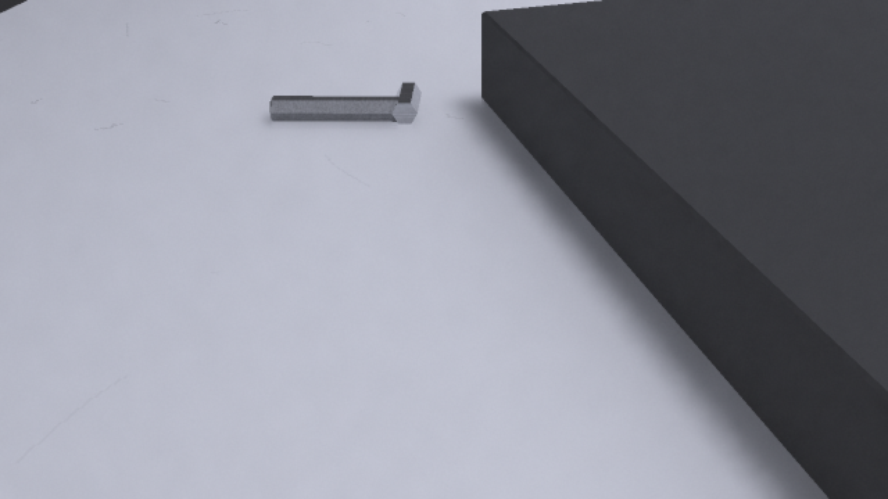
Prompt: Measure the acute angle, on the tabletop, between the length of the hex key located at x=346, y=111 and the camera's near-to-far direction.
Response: 86 deg

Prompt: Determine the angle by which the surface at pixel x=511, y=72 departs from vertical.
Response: 0 deg

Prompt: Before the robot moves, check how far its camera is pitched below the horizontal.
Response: 27 deg

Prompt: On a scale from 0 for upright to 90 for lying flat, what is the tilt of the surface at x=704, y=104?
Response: 90 deg

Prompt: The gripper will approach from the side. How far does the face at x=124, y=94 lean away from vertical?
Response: 90 deg

